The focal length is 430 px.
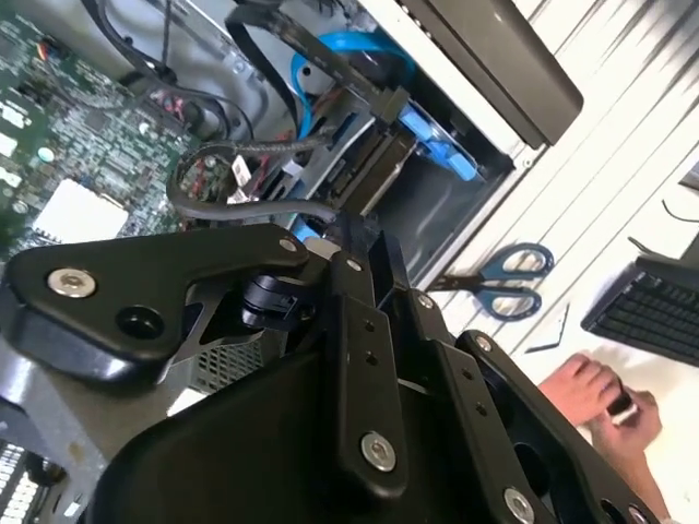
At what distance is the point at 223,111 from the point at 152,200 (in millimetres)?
81

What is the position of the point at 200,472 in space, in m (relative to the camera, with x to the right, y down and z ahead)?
(-0.020, 0.029, 0.058)

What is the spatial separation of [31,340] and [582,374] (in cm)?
75.2

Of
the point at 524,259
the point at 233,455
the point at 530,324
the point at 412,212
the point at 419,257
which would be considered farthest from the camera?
the point at 530,324

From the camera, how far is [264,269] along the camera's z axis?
0.338ft

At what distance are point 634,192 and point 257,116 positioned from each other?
38.4cm

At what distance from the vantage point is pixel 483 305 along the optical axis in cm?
43.9

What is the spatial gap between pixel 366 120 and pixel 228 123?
0.141m

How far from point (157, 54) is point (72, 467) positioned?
28.9 centimetres

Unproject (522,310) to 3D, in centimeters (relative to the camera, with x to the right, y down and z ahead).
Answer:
(18.6, 5.4, 45.9)

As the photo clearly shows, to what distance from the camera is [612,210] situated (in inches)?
17.40

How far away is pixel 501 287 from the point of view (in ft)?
1.425

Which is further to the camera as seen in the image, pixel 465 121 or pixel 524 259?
pixel 524 259

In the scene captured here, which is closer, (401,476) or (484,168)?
(401,476)

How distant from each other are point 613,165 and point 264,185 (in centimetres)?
35.0

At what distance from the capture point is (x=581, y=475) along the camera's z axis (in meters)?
0.083

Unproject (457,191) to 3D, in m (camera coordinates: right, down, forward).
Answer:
(0.060, -0.038, 0.240)

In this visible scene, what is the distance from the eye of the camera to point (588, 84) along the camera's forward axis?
0.377 m

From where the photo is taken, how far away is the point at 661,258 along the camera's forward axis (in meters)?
0.494

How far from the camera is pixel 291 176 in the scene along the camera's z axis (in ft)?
0.810

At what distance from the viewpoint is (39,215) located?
28.8cm

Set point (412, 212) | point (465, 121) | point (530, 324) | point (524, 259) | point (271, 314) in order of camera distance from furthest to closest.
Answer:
point (530, 324), point (524, 259), point (412, 212), point (465, 121), point (271, 314)

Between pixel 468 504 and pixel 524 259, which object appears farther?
pixel 524 259
